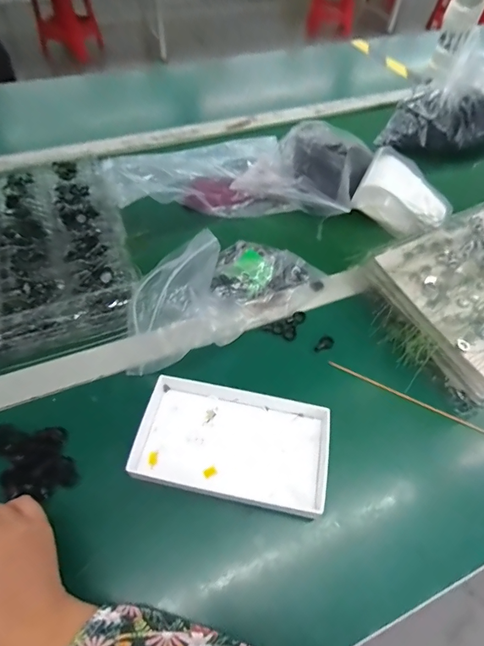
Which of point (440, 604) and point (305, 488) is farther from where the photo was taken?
point (440, 604)

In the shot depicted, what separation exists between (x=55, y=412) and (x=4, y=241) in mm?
255

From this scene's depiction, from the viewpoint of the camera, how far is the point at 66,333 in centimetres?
43.6

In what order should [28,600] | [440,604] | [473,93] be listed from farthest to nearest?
[440,604], [473,93], [28,600]

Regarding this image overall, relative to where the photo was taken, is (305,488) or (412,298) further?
(412,298)

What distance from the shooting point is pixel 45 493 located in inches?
13.60

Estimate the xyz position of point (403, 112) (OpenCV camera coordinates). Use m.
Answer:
(0.319, -0.414, 0.751)

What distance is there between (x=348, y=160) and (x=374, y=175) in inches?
2.02

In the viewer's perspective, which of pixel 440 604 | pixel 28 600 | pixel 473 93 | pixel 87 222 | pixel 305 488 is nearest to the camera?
pixel 28 600

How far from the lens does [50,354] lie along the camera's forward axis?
0.435 m

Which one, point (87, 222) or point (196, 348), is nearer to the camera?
point (196, 348)

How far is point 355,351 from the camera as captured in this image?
1.528ft

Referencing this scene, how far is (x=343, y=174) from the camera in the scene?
0.568 meters

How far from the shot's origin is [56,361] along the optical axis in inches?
17.04

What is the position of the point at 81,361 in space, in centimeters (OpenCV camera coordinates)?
(-18.2, 4.4, 43.3)

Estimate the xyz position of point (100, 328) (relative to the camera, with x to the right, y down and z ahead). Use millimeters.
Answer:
(-166, 7, 448)

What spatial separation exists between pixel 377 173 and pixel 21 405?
57.8cm

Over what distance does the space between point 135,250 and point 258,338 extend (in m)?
0.192

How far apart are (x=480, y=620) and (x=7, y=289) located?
3.947ft

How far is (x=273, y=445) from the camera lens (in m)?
0.379

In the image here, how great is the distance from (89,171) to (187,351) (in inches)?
14.36

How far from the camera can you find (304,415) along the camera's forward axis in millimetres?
401

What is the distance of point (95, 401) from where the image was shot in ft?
1.318
